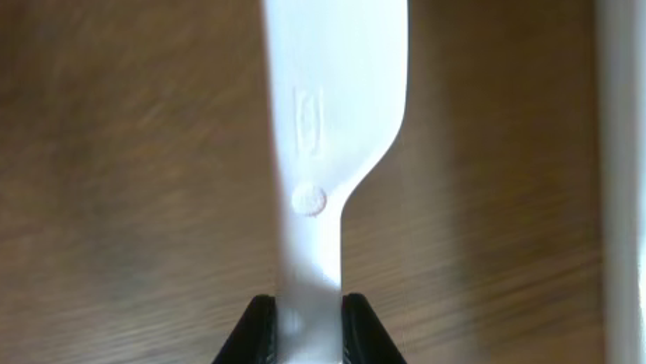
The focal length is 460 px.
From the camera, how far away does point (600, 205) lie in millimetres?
181

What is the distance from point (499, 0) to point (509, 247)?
93 mm

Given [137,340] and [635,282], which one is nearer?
[137,340]

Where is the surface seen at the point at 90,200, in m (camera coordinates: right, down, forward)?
(-0.079, 0.006, 0.153)

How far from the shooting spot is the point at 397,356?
0.228ft

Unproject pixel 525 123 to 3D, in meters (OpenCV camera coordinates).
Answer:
(0.074, -0.021, 0.166)

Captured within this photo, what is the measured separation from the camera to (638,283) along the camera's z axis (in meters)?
0.19

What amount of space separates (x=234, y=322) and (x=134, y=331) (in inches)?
1.44

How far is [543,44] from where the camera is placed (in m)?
0.16

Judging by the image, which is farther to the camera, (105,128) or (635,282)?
(635,282)

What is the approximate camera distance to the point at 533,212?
178mm

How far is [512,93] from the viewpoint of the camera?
0.16 metres

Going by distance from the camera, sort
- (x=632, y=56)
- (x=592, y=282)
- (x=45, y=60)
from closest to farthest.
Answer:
(x=45, y=60) < (x=632, y=56) < (x=592, y=282)

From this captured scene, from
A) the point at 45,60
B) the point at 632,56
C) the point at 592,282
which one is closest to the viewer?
the point at 45,60

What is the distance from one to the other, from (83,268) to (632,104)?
0.679ft

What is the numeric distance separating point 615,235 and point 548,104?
0.06 metres

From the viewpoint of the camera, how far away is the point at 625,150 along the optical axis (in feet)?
0.57

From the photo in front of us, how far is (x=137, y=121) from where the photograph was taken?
0.483 ft

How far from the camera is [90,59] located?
0.14 m

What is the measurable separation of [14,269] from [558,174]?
201mm

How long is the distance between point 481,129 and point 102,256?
143mm

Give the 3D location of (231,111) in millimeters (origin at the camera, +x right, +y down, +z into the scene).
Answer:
(-31, -24, 151)

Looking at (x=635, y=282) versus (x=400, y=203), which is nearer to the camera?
(x=400, y=203)
